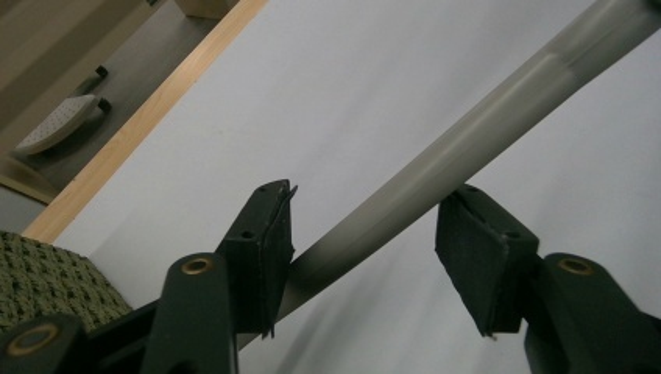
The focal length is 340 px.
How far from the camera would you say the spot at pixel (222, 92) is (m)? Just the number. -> 0.377
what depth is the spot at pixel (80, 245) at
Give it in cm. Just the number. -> 32.5
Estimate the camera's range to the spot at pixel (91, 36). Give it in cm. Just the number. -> 115.8
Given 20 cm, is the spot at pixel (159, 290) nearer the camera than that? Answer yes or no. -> no
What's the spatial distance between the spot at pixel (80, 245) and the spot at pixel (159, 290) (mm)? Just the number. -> 124
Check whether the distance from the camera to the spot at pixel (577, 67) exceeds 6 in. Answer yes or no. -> no
